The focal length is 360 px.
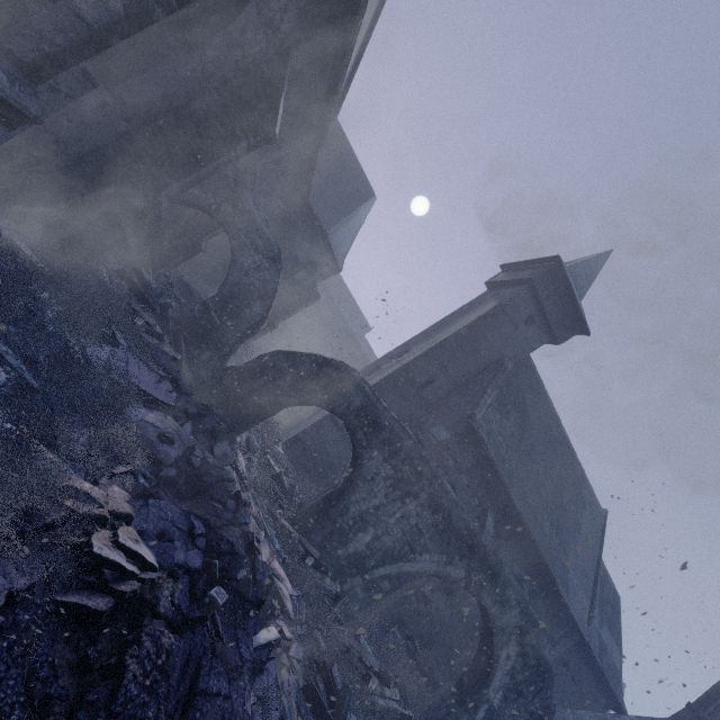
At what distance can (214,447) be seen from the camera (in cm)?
743

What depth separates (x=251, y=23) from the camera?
5926 millimetres

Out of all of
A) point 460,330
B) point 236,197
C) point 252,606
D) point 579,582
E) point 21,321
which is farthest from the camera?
point 579,582

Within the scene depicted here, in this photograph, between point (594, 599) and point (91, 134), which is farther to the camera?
point (594, 599)

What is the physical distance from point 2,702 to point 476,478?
14964 millimetres

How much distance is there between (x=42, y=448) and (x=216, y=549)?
8.24 feet

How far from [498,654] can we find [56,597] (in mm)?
12536

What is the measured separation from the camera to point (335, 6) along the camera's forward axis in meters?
6.66

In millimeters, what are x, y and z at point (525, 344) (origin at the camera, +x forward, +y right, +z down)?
(17578, 8102, -742)

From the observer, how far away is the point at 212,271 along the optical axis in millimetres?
19047

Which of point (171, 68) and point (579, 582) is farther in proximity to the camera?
point (579, 582)

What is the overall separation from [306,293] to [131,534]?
62.7ft

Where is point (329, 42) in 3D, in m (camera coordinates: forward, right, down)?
(7.56, -0.65, -6.68)

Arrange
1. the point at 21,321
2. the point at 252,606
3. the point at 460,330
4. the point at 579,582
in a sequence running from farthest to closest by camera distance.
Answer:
the point at 579,582 → the point at 460,330 → the point at 252,606 → the point at 21,321

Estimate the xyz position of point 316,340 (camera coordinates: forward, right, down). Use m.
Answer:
(37.00, -4.45, -2.02)

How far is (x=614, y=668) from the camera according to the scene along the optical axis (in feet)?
64.4

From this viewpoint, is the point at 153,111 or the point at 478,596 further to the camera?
the point at 478,596

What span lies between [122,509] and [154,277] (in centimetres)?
906

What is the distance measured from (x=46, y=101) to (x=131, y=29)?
295 centimetres

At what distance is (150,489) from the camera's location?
5.14 metres

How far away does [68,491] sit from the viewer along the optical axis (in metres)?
3.79

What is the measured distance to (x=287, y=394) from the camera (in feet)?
30.4

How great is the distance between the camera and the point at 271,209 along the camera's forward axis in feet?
62.0
